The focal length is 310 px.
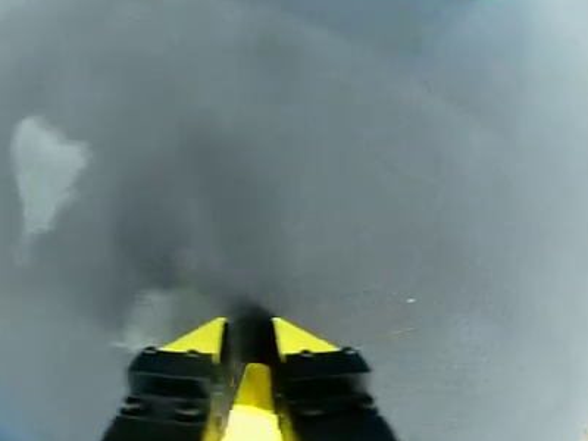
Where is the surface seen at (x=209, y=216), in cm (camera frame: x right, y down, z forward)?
(-3.1, -0.1, 11.2)

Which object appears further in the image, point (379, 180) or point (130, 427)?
point (379, 180)

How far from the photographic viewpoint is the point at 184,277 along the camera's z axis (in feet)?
0.364

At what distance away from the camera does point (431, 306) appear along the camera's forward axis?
4.49 inches

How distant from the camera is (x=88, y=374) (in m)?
0.108

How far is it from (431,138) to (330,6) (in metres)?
0.073

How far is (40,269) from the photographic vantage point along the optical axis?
0.355 feet

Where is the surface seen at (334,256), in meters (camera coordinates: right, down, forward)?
(0.015, 0.013, 0.113)

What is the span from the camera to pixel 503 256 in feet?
0.380

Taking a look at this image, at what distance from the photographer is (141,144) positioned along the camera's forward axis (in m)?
0.111

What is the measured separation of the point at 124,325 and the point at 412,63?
166 mm

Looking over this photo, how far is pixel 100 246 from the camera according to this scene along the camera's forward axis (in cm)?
11.0

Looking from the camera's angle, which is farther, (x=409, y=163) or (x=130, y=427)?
(x=409, y=163)

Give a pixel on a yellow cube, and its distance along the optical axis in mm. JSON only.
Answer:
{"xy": [257, 431], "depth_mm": 90}

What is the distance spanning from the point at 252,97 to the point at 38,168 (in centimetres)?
10.7

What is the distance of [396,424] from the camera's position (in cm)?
11.2

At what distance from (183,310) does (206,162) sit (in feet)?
0.191
